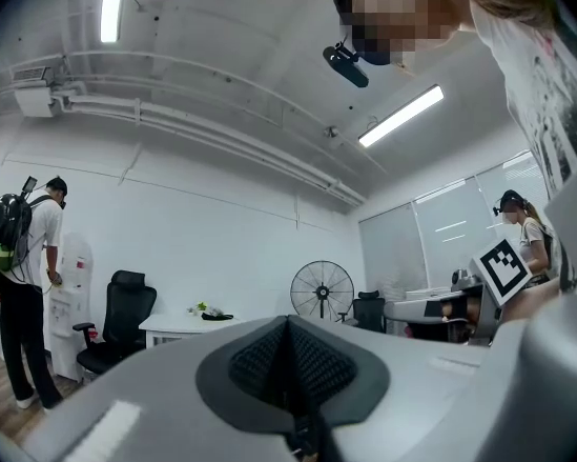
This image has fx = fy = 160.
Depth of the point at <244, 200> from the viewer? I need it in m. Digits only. 2.29
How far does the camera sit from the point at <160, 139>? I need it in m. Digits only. 1.80
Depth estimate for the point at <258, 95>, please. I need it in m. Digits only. 2.20
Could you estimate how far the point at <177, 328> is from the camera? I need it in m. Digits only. 0.90
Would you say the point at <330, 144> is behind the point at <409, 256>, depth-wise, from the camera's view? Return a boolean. true
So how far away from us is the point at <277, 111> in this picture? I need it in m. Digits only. 2.50
